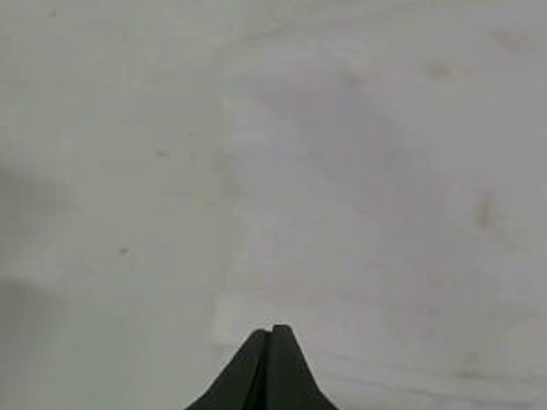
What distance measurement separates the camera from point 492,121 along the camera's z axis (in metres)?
0.269

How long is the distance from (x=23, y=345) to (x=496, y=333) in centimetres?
23.4

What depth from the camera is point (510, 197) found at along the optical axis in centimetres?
26.2

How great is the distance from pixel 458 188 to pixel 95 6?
21.2 cm

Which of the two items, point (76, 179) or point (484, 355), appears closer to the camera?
point (484, 355)

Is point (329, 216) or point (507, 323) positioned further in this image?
point (329, 216)

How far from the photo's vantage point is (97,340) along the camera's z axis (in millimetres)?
344

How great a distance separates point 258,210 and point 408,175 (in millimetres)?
67

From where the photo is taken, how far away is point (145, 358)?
12.93 inches

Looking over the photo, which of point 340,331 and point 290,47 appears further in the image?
point 290,47

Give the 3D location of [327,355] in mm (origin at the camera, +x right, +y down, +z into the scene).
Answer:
(21, 60, 286)

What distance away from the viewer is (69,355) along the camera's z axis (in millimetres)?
351

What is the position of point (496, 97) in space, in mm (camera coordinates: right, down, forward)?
(82, -40, 270)

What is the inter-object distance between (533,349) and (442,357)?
0.033 meters

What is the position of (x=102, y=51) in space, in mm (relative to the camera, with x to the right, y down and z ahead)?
(-84, -76, 369)

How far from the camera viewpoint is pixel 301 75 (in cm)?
31.1

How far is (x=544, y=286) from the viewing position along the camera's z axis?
0.251 m

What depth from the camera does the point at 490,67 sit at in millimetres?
272

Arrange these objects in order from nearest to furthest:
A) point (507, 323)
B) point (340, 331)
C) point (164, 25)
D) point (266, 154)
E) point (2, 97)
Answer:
point (507, 323) → point (340, 331) → point (266, 154) → point (164, 25) → point (2, 97)

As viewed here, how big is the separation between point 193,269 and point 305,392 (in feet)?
0.723

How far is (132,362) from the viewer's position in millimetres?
332

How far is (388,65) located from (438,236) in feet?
0.236

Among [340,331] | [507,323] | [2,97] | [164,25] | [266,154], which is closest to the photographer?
[507,323]
